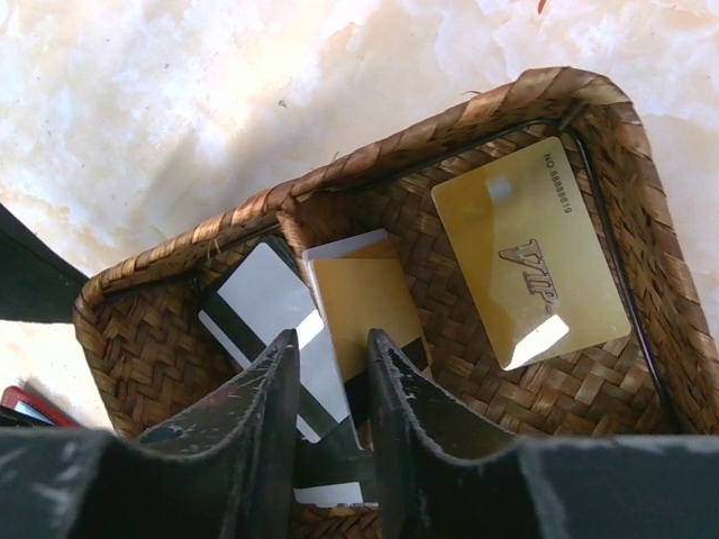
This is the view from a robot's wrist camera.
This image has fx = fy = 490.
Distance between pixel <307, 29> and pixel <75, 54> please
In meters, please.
Just about 0.13 m.
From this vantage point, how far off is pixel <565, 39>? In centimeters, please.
About 19 cm from the camera.
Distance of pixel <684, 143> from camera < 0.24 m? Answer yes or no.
yes
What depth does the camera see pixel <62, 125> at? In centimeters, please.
About 25 cm from the camera.
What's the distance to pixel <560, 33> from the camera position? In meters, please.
Roughly 0.19 m from the viewpoint.
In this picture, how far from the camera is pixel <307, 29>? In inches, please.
Roughly 8 in from the viewpoint.
